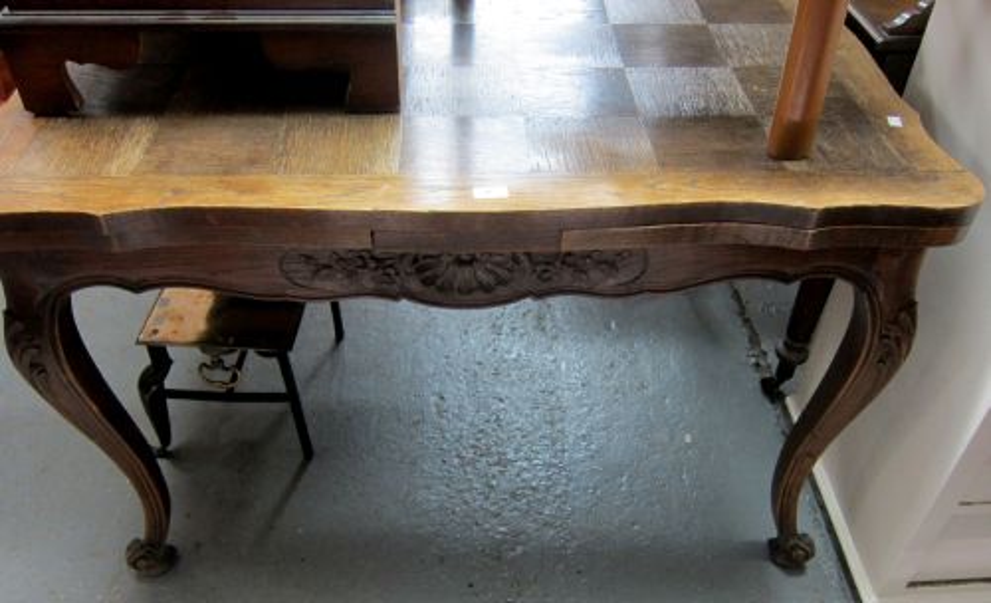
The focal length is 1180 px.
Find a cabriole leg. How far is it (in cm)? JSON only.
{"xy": [845, 391], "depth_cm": 143.2}
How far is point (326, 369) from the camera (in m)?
1.98
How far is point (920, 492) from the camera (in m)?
1.51
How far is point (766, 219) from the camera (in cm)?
122.8
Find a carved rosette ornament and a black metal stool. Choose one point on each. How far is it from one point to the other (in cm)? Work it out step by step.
Carved rosette ornament: at (462, 274), depth ~ 128.4 cm
Black metal stool: at (217, 344), depth ~ 164.3 cm
Difference across the image ~ 36.2 cm
Depth difference = 164.3 - 128.4 = 35.9 cm
Total distance = sqrt(difference across the image**2 + depth difference**2) = sqrt(36.2**2 + 35.9**2) = 51.0 cm
